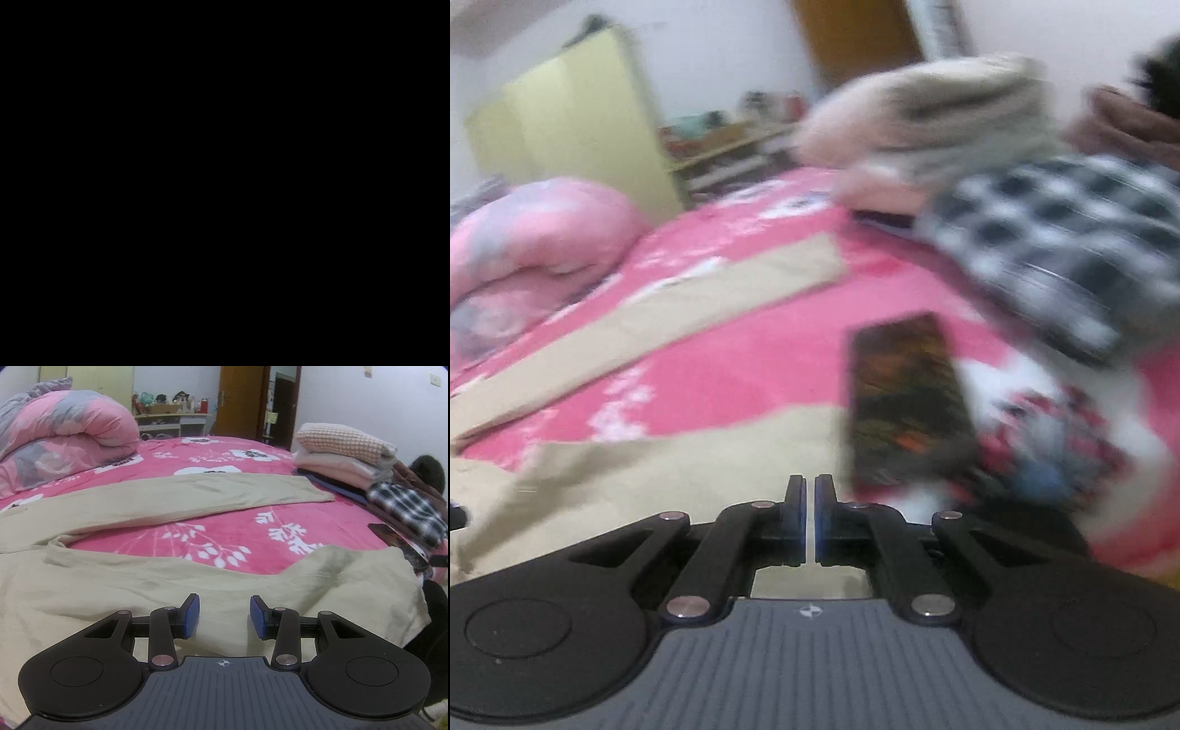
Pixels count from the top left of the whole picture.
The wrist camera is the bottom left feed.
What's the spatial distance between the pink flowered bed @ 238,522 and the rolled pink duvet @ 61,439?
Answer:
~69.9 cm
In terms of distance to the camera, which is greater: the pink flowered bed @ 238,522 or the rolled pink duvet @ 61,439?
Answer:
the rolled pink duvet
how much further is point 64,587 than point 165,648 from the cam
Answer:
~11.2 cm
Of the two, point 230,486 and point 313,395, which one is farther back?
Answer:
point 313,395
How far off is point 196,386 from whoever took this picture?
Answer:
~193.9 cm
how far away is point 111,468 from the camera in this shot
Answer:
~59.2 cm
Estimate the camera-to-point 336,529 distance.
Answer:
~34.8 cm
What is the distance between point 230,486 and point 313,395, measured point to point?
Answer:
~192.6 cm
